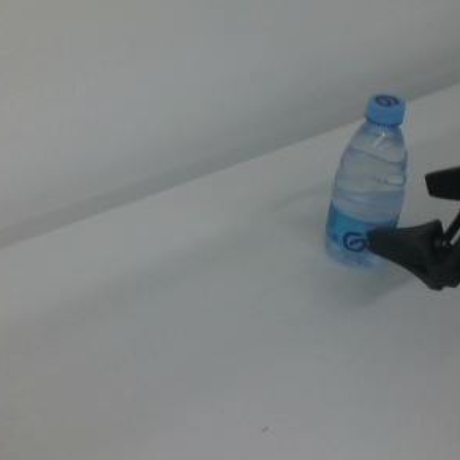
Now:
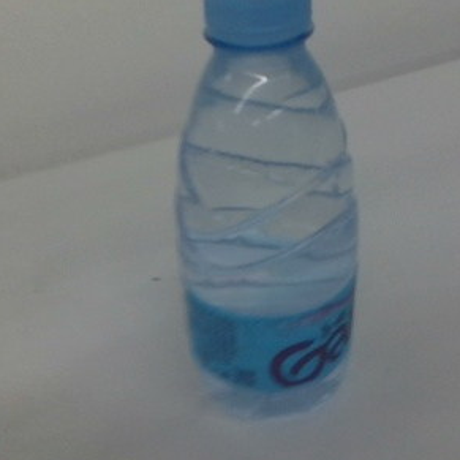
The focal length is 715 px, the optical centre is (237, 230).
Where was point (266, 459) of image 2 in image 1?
out of view
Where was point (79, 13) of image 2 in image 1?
out of view
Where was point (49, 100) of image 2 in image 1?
out of view
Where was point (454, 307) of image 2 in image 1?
[168, 361]
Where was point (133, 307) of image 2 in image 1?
out of view
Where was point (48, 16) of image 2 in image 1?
out of view
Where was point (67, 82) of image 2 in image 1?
out of view
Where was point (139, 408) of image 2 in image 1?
out of view
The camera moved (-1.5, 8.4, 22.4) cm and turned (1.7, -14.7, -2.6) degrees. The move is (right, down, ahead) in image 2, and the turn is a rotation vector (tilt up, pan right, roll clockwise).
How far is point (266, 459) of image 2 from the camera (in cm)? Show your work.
In image 1: out of view, so can't triangulate
Depth ≈ 27.0 cm
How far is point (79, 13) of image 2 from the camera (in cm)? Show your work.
In image 1: out of view, so can't triangulate
Depth ≈ 45.8 cm
